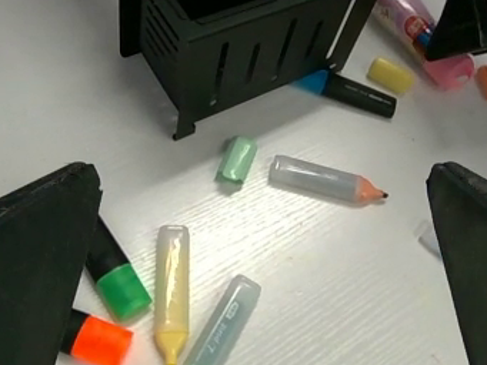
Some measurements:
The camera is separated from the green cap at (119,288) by 38 centimetres.
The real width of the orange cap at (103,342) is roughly 3 centimetres.
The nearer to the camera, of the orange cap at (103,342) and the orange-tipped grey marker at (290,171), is the orange cap.
